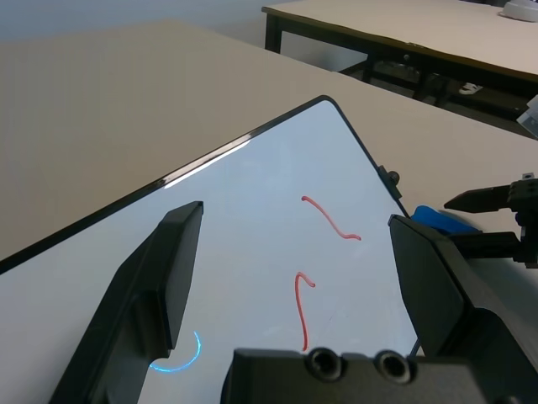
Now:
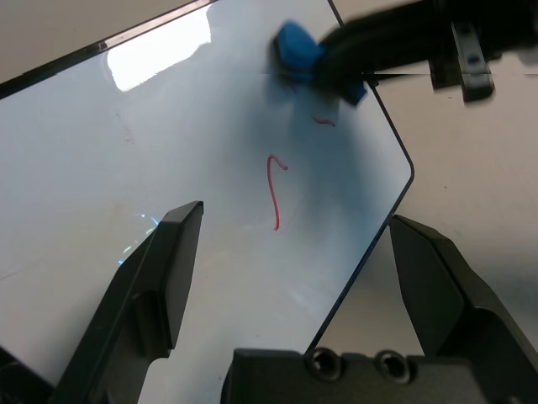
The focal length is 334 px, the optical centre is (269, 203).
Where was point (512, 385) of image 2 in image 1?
on the gripper
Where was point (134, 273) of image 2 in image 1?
on the gripper
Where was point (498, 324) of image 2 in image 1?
on the gripper
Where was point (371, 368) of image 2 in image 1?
on the gripper
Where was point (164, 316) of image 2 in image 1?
on the gripper
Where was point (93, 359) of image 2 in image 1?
on the gripper
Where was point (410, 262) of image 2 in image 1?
on the gripper
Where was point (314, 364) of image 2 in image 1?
on the gripper
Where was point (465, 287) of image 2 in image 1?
on the gripper
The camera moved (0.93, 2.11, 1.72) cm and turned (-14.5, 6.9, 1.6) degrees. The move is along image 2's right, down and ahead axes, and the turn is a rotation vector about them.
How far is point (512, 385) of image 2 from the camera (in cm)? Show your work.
In image 1: it moves with the camera, so can't triangulate
Depth ≈ 7.0 cm
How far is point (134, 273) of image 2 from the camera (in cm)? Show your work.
In image 1: it moves with the camera, so can't triangulate
Depth ≈ 8.1 cm
